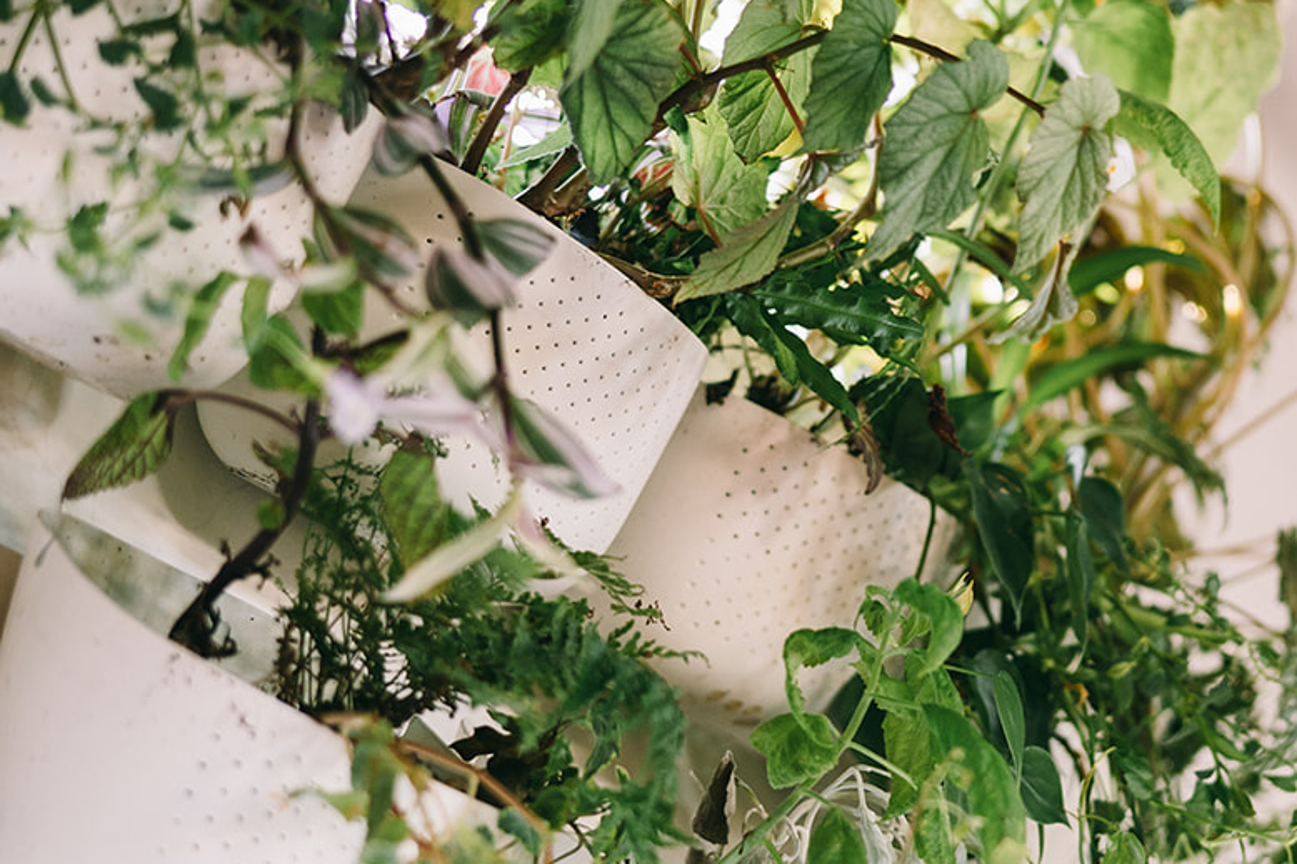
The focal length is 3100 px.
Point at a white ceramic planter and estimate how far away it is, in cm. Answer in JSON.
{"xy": [547, 362], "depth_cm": 114.2}
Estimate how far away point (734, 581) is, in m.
1.260
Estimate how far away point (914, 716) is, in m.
1.135
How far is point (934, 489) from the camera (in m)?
1.352
